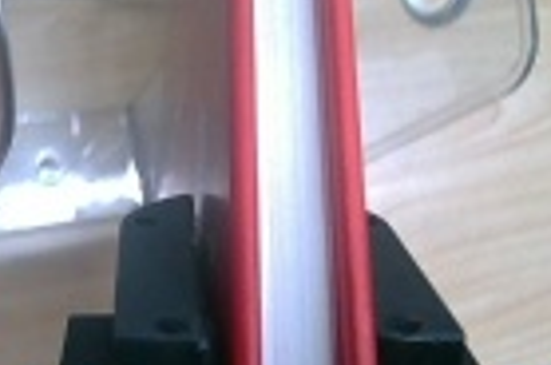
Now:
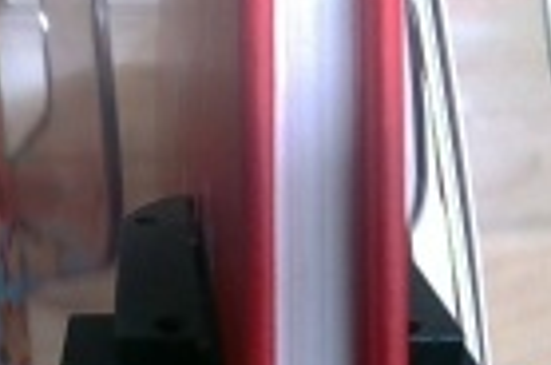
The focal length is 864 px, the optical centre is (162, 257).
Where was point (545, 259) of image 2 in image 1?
[447, 199]
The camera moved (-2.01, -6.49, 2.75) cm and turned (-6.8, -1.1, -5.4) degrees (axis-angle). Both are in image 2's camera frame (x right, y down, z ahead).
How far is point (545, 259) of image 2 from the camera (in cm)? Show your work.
Same point in image 1: (447, 199)
Lens distortion: small
With the camera's turn undone = (447, 199) rotated by (6.8, 1.1, 5.4) degrees = (479, 123)
Shift in y = 123 − 259 = -136 px
Pixels from centre = 123 − 257 = -134 px
Depth = (focal length × move down − pixels from centre × move ahead) / shift = (864 × (-6.49) − (-134) × 2.75) / (-136) = (-5607.36 − (-368.5)) / (-136) = -5238.86 / (-136) = 38.5 cm
